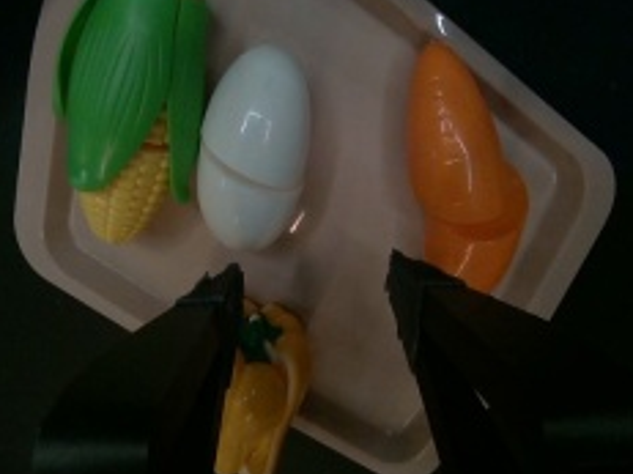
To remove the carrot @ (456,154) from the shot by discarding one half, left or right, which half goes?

Right.

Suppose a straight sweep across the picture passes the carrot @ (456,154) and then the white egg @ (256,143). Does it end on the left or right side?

Left.

